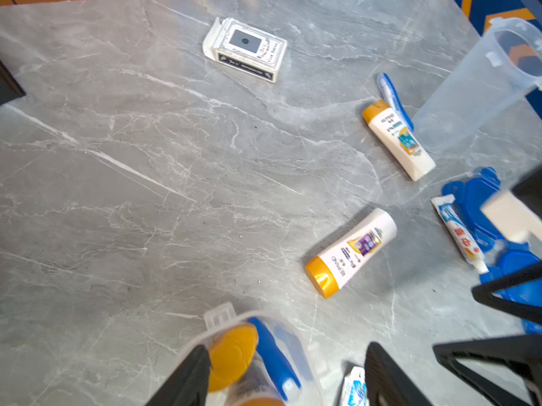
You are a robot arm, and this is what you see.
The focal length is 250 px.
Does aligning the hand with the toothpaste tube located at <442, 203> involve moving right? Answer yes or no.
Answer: Yes.
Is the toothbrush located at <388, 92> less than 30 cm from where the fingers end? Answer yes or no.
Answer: No.
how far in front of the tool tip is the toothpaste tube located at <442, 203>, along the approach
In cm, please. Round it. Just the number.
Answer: 25
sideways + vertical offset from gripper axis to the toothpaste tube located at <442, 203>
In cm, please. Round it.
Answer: 21 right; 5 down
